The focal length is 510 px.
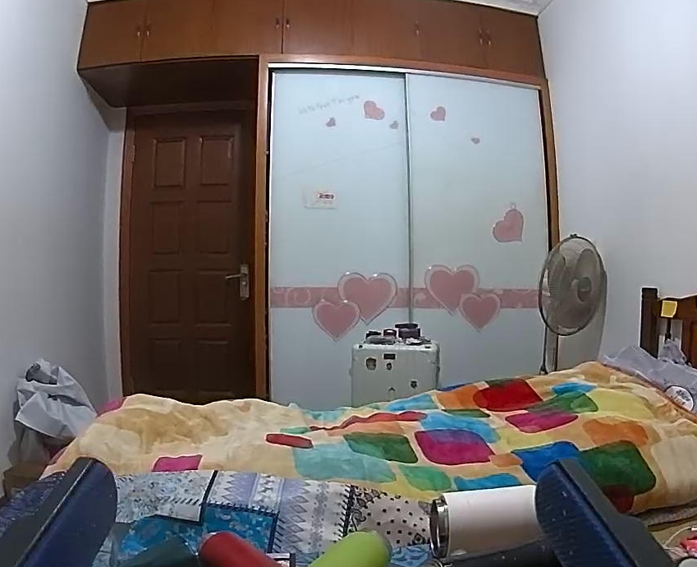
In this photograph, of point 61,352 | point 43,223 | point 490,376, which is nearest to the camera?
point 43,223

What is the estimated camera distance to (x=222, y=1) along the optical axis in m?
2.31

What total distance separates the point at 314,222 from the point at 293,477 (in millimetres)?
1734

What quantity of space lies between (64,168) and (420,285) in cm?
188.3

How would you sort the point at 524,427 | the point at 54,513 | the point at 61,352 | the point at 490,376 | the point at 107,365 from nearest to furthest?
the point at 54,513, the point at 524,427, the point at 61,352, the point at 490,376, the point at 107,365

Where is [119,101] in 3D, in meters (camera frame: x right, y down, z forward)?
(-1.398, -1.149, 2.758)

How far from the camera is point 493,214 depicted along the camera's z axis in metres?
2.48

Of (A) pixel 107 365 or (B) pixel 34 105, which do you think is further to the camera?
(A) pixel 107 365

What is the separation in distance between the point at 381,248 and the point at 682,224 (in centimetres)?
138.7

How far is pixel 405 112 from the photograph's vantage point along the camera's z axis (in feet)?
8.04

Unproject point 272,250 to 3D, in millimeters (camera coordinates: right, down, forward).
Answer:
(-362, -160, 2390)

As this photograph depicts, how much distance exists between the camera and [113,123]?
9.335ft

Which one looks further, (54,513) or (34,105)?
(34,105)

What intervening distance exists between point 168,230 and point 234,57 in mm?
1122

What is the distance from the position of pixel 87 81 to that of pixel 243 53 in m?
0.92

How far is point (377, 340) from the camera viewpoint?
2.12 meters

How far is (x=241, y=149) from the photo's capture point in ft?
9.66

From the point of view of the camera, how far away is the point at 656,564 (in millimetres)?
65

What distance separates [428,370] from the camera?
2043mm

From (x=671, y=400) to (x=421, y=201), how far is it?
1.56 metres

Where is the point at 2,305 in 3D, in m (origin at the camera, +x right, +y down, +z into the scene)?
(-1.327, 0.063, 1.609)

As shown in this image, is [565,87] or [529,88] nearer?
[565,87]

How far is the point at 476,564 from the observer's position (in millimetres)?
402
